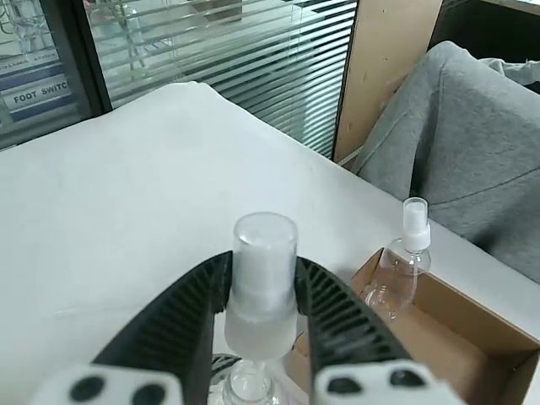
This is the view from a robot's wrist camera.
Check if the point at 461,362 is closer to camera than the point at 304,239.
yes
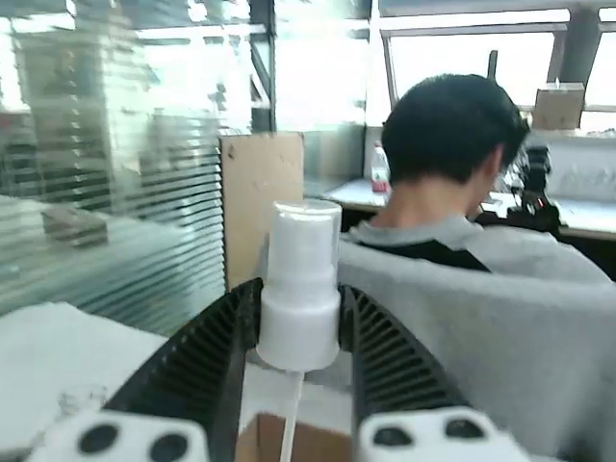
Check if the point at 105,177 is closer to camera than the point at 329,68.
yes
